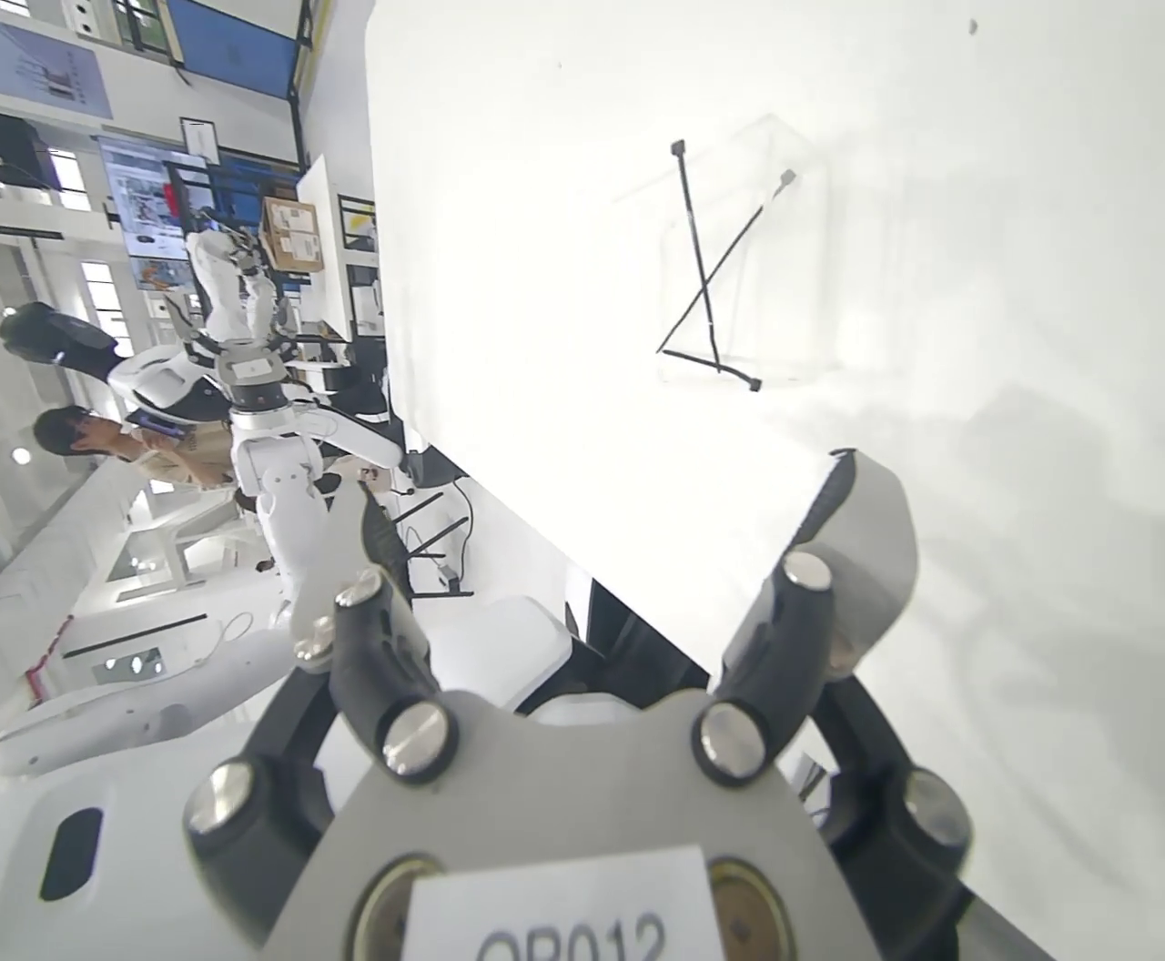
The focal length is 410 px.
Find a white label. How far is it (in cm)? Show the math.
Pixel: (624, 905)
Opposite edges: (410, 903), (712, 903)
Size in pixels = 712 − 410 = 302 px
True size ≈ 3.3 cm
Depth = focal length × true size / size in pixels = 410 × 3.3 / 302 = 4.5 cm
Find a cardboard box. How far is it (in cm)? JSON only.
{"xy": [288, 235], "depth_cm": 154.5}
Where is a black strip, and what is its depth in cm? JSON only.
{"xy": [184, 622], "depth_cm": 435.4}
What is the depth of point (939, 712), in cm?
15.4
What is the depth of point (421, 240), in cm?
53.3
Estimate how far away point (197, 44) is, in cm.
319.6
